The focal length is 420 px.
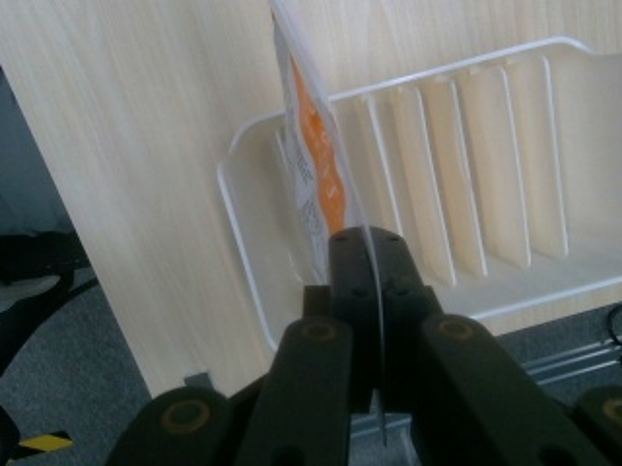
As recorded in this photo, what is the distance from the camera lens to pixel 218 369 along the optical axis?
353 millimetres

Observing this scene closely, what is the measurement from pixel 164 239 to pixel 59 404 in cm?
96.7

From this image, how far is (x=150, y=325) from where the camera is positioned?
33.8 cm

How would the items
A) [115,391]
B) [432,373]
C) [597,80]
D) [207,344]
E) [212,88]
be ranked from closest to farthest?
[432,373]
[597,80]
[212,88]
[207,344]
[115,391]

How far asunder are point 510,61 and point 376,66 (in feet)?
0.280

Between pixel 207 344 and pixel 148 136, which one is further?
pixel 207 344

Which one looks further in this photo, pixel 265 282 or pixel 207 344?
pixel 207 344

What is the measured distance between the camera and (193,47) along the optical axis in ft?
0.935

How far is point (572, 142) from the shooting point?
0.897ft

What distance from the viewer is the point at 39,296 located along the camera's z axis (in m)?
0.503

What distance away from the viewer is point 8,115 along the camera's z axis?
13.84 inches

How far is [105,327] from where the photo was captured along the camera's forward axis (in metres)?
0.975

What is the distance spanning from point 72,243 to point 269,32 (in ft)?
1.076

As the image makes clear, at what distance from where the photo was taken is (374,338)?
0.081 metres

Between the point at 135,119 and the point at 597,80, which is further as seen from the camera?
the point at 135,119

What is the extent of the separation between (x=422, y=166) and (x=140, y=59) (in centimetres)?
20.5

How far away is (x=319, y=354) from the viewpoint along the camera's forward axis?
0.219 feet

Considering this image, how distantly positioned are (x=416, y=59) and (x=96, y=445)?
1195mm

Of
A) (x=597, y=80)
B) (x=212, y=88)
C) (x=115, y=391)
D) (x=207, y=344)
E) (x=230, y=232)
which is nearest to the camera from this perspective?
(x=597, y=80)

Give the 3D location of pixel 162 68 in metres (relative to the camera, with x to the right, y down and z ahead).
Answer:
(-0.101, -0.111, 0.288)

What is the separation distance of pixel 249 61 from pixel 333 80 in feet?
0.191

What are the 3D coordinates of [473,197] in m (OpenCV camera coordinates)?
(0.114, -0.025, 0.293)

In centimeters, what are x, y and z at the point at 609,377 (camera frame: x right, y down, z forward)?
(85.6, 41.5, 117.4)
